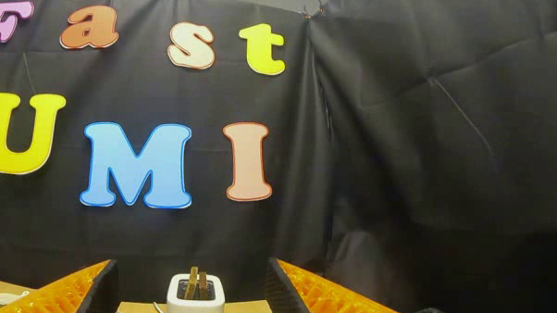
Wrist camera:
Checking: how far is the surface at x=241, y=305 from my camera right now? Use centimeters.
The surface at x=241, y=305 sits about 83.2 cm away.
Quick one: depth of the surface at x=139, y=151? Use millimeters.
About 869 mm from the camera.
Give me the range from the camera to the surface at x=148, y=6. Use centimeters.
It's about 96.3 cm away.
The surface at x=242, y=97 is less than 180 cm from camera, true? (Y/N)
Y.
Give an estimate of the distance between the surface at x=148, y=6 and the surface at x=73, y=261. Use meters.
About 1.128 m apart.
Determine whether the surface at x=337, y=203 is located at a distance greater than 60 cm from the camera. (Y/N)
Y.
